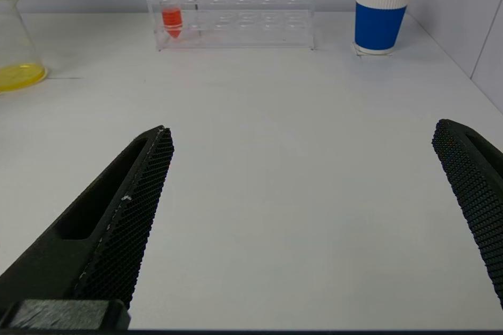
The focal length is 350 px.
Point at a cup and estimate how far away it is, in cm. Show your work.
Pixel: (381, 4)
Endpoints: (355, 15), (403, 16)
Apparent size = √((403 - 355)² + (16 - 15)²) = 48 px
Actual size ≈ 6.3 cm
Depth = focal length · actual size / apparent size = 350 · 6.3 / 48 = 45.9 cm
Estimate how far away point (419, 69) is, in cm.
46.7
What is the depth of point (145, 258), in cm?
24.4
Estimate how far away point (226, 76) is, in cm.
45.4
